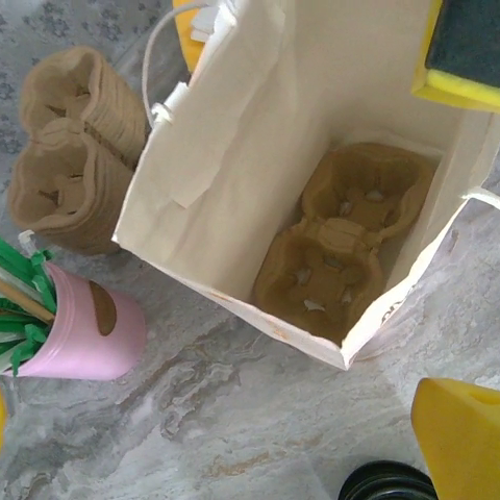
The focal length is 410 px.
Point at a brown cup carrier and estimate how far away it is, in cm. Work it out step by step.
Position in the image: (68, 186)
Opposite edges: (54, 241), (89, 137)
Size in the image = √((89 - 54)² + (241 - 137)²) = 110 px
Actual size ≈ 11.1 cm
Distance from the camera = focal length × actual size / size in the image = 410 × 11.1 / 110 = 41.4 cm
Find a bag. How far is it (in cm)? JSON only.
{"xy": [297, 80], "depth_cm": 30.0}
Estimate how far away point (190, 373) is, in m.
0.440
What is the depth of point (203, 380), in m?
0.432
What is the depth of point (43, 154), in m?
0.431
